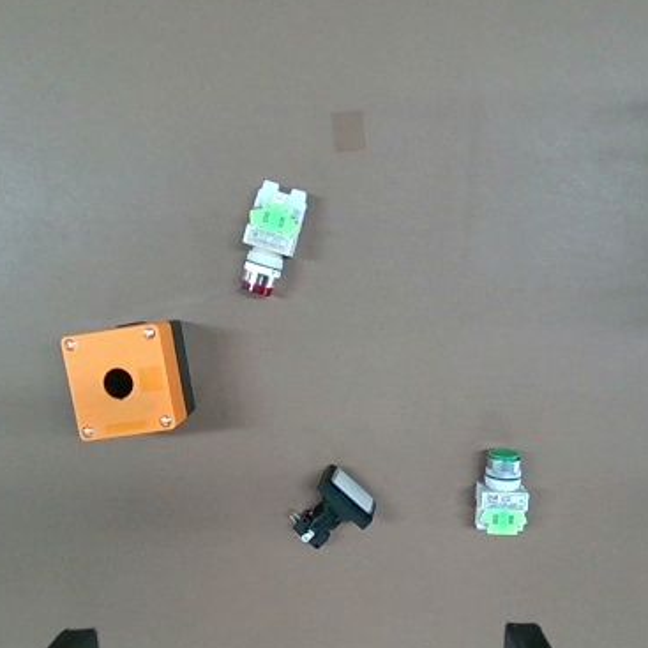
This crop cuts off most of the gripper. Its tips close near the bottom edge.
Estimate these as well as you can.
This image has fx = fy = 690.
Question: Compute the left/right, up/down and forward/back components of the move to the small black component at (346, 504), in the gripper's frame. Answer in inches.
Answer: 0.3 inches right, 2.6 inches down and 14.3 inches forward

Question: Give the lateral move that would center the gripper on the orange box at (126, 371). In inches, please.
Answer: 6.0 inches left

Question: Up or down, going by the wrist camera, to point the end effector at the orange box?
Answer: up

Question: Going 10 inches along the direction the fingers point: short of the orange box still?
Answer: yes

